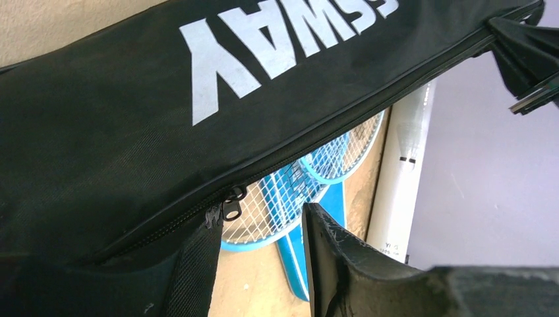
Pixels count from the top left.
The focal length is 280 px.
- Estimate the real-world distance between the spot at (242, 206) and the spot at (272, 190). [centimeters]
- 3.4 cm.
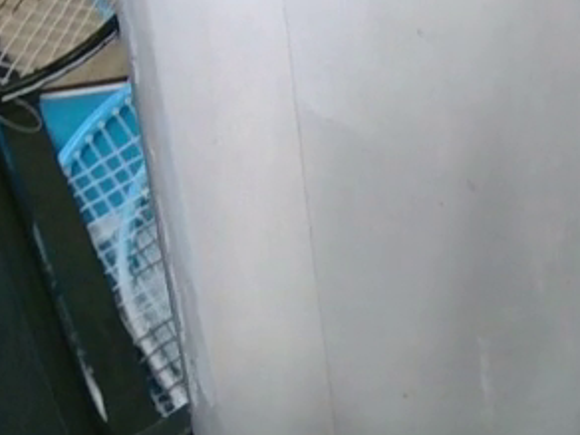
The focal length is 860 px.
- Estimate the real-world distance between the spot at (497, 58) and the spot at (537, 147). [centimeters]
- 0.9 cm.
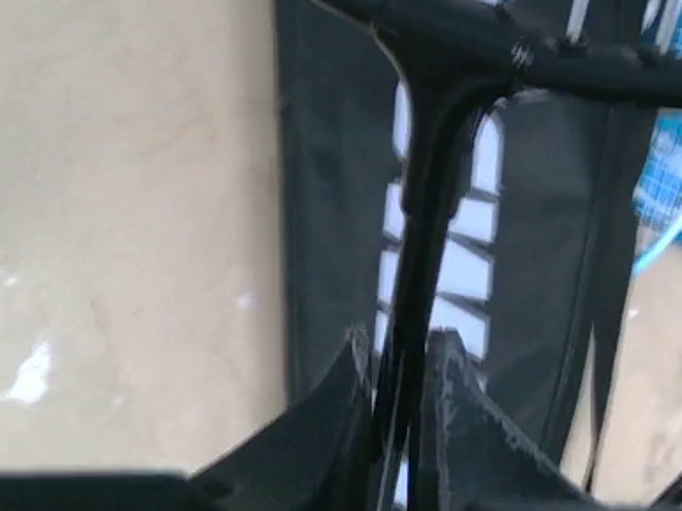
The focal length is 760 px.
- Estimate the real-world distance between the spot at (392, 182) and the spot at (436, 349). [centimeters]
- 20.9 cm.
